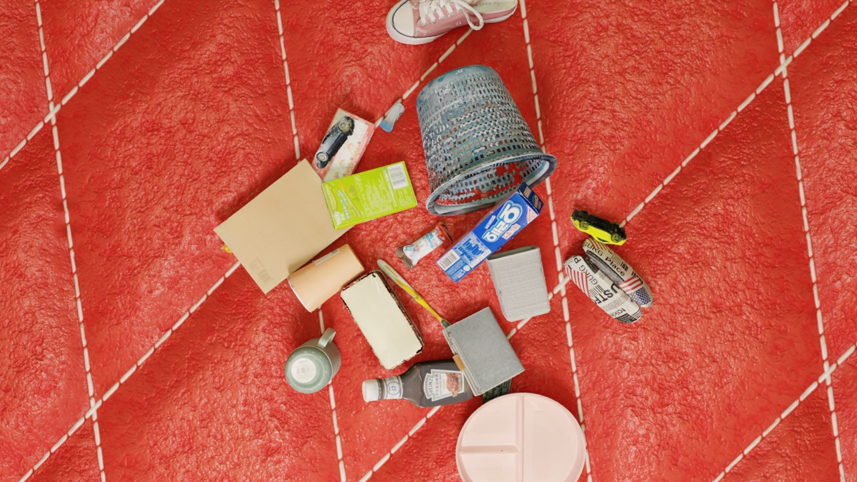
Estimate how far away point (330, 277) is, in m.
1.060
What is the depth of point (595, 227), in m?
1.081
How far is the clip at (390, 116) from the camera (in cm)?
112.1
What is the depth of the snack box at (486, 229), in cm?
104.8
